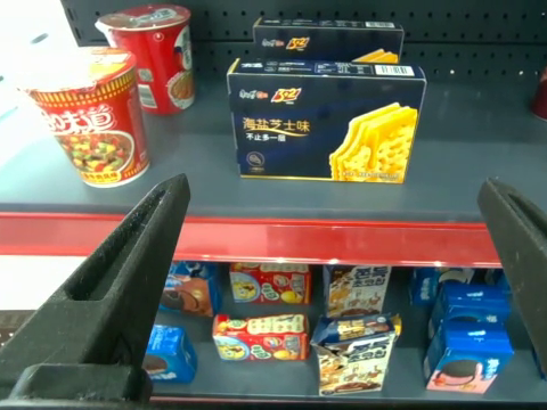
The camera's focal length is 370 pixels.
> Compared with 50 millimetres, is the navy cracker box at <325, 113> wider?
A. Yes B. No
A
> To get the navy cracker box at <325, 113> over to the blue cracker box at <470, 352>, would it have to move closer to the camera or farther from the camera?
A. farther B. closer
A
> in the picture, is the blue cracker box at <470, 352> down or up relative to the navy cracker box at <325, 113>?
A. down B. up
A
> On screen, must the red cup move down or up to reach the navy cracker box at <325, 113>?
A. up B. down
B
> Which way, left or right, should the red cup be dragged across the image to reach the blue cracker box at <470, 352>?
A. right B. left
A
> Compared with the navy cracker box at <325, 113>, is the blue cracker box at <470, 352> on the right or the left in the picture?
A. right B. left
A
